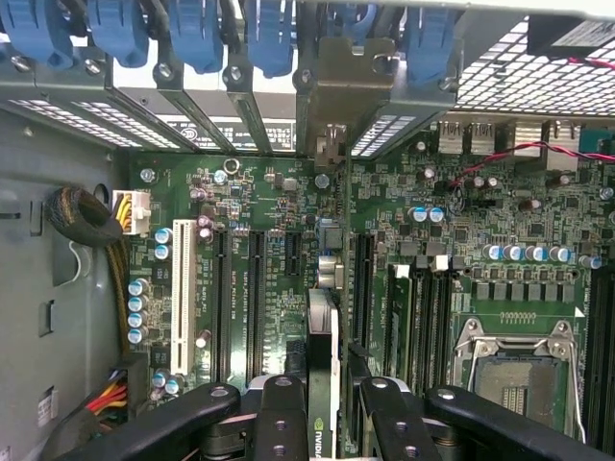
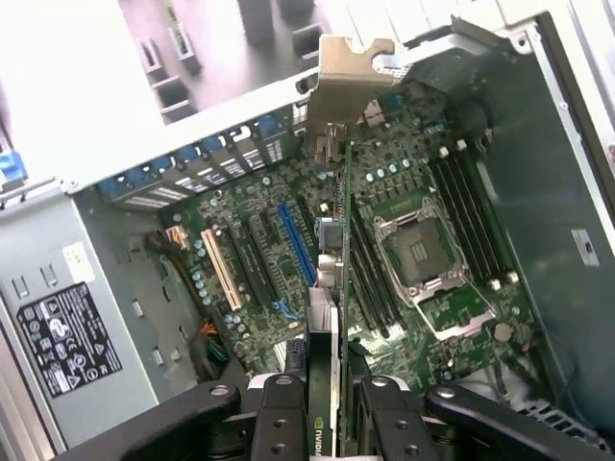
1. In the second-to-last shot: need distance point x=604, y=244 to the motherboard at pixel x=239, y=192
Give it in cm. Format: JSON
{"estimate_cm": 22.1}
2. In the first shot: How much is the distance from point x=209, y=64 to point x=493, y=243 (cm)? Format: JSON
{"estimate_cm": 19.0}
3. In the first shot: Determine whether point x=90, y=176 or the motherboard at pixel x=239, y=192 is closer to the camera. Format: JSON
{"estimate": "point x=90, y=176"}
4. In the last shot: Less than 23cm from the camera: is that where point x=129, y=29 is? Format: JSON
{"estimate": false}
